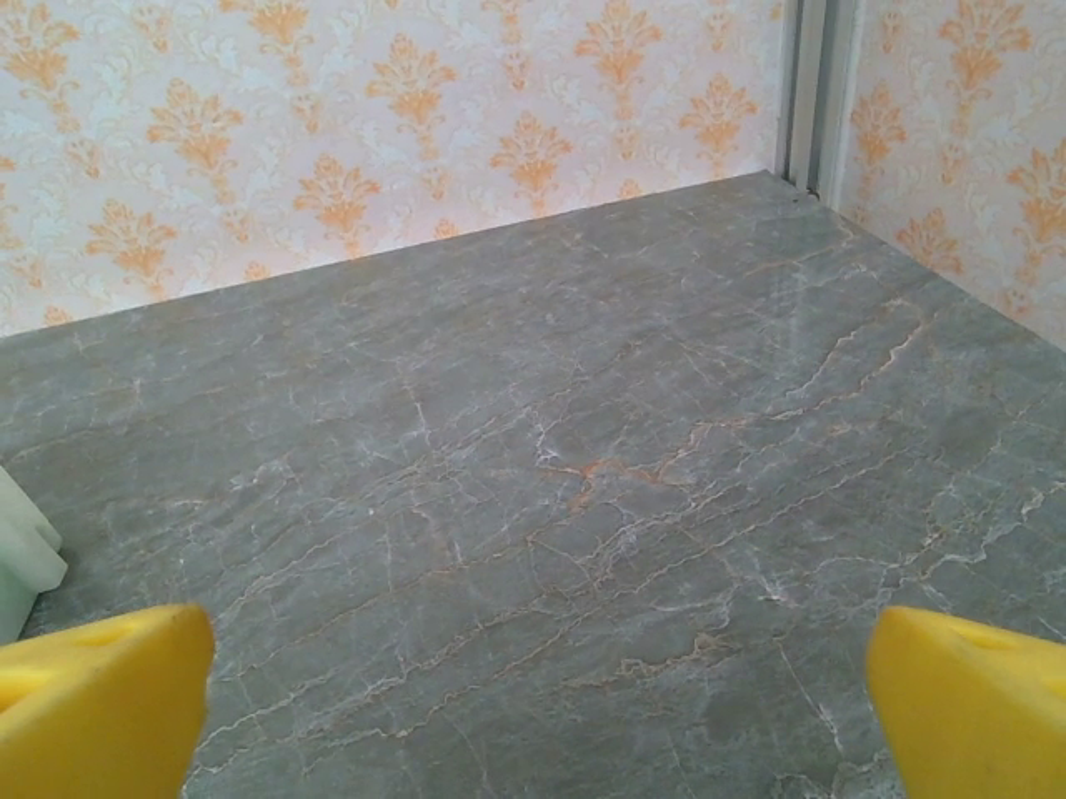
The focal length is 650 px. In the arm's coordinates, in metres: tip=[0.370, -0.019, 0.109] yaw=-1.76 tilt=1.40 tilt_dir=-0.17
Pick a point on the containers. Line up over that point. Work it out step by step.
Containers: pixel (25, 550)
Where the gripper would land: below the picture
Error right in the picture ≈ -0.199 m
Error up in the picture ≈ 0.101 m
Picture right, in the arm's axes = (cos(yaw), sin(yaw)) = (cos(-1.76), sin(-1.76)) = (-0.188, -0.982)
Picture up, in the arm's axes = (-sin(yaw), cos(yaw)) = (0.982, -0.188)
Move = error right × picture right + error up × picture up = -0.199 × (-0.188, -0.982) + 0.101 × (0.982, -0.188) = (0.137, 0.176) m
Goal = tip + move = (0.370, -0.019) + (0.137, 0.176) = (0.507, 0.157) m
Length of the move = √(0.137² + 0.176²) = 0.223 m
Lined up before moving (within 0.02 m)? 0.223 ≥ 0.02, so no
